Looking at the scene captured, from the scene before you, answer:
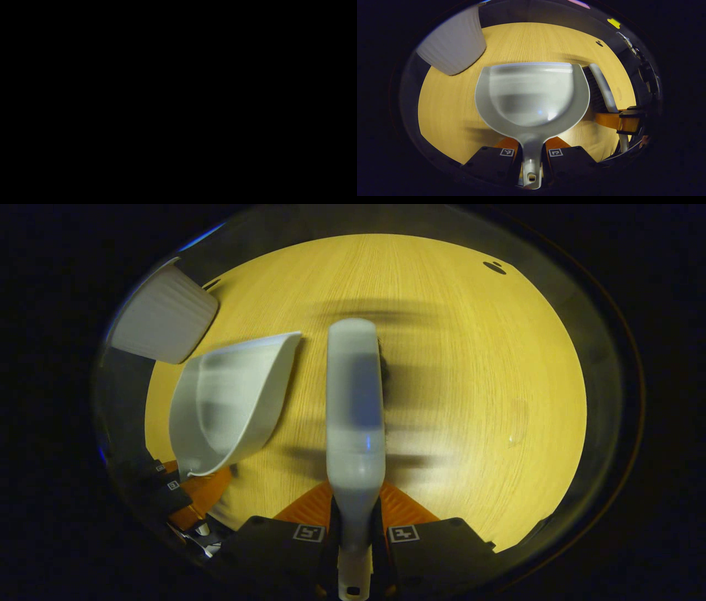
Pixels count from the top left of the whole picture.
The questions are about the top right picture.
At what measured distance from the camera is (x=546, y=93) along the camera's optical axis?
15.9 centimetres

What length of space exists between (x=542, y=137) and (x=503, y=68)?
15.6 centimetres

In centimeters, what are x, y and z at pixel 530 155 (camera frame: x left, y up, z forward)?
(0.1, -8.0, 9.0)

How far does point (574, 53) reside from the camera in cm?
18.8

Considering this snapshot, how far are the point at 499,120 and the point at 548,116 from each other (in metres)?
0.086

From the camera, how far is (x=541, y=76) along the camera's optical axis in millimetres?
164

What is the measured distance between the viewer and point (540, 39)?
19.5 centimetres

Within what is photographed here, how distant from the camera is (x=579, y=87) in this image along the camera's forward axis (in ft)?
0.487

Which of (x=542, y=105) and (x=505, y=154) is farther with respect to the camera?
(x=542, y=105)

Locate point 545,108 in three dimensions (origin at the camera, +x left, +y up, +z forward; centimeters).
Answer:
(-2.5, -1.9, 15.4)

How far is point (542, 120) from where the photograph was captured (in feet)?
0.487

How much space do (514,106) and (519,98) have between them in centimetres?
1.9

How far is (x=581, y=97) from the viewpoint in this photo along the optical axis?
0.137 metres

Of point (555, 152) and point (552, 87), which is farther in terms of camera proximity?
point (552, 87)

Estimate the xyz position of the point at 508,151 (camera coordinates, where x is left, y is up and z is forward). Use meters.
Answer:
(0.023, -0.061, 0.072)

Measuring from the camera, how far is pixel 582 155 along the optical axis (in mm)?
57

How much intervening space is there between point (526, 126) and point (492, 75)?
0.135 meters

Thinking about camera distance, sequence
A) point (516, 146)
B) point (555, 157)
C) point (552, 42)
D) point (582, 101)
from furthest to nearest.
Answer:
point (552, 42) > point (582, 101) > point (516, 146) > point (555, 157)

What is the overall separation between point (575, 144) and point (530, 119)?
0.380 ft

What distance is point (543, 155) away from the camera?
80mm

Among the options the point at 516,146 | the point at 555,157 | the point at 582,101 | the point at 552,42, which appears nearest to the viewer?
the point at 555,157

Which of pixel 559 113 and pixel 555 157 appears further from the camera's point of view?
pixel 559 113

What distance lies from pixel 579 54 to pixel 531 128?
0.244 metres
